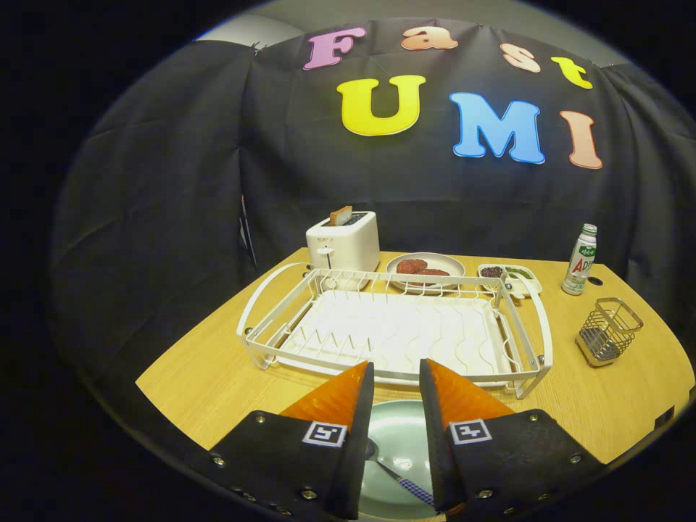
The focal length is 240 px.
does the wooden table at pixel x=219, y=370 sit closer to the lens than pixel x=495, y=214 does yes
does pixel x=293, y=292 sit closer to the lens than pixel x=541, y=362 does no
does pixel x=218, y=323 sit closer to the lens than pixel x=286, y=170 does yes
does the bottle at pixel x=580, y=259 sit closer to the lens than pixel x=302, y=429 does no
